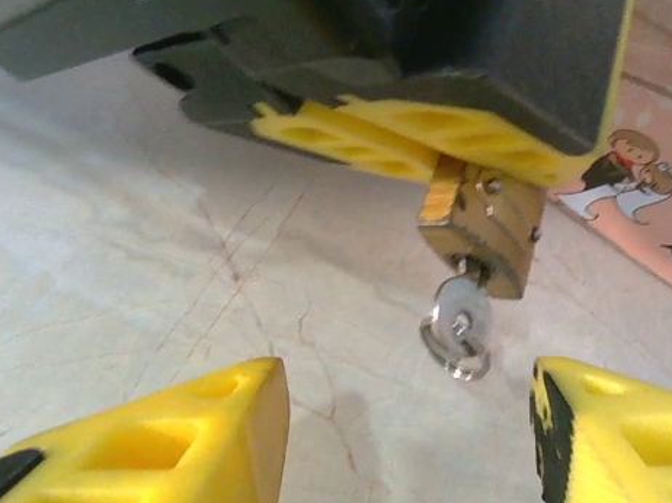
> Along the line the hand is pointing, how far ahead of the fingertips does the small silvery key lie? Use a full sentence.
Only counting the approach direction, the small silvery key is forward of the fingertip plane by 1.5 cm.
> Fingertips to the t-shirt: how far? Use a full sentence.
I don't see the t-shirt anywhere in the frame.
